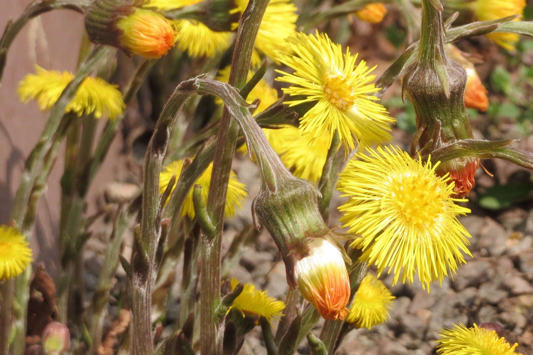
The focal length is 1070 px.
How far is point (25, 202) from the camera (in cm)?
31.0
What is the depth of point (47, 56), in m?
0.39
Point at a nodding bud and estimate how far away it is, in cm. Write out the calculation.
Position in the image: (128, 27)
Endpoints: (86, 11), (173, 44)
Apparent size = sqrt((173 - 86)**2 + (44 - 11)**2) = 93 px
Actual size ~ 2.3 cm
Distance = focal length * actual size / apparent size = 1070 * 2.3 / 93 = 26.5 cm
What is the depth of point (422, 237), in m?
0.23
